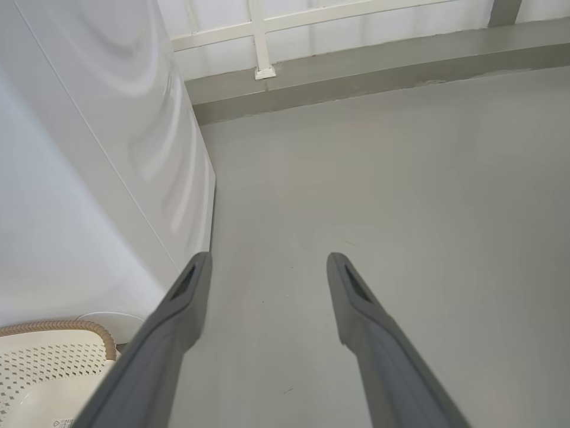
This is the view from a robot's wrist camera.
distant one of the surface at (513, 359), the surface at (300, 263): the surface at (300, 263)
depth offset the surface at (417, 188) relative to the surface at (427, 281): 147 mm
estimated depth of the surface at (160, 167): 377 mm
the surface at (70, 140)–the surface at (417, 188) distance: 612 mm
